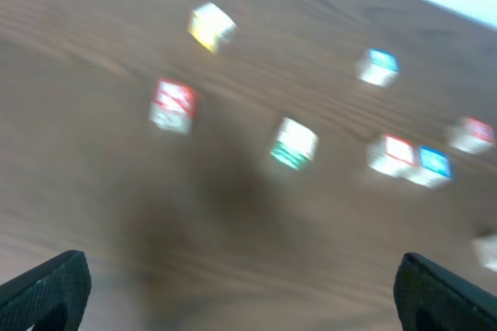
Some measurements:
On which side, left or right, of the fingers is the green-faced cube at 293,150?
right
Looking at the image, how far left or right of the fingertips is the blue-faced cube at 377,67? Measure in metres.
right: 0.17
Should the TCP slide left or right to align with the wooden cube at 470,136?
right
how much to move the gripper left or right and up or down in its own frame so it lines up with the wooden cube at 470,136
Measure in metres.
right: 0.29 and down: 0.09
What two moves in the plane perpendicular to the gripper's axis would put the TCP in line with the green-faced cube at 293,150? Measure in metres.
right: 0.05 and down: 0.07
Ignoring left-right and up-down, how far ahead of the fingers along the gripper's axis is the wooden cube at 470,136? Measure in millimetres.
309
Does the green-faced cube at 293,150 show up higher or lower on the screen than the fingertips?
higher
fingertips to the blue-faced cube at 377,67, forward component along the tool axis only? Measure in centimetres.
35
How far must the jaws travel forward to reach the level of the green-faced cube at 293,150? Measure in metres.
0.22
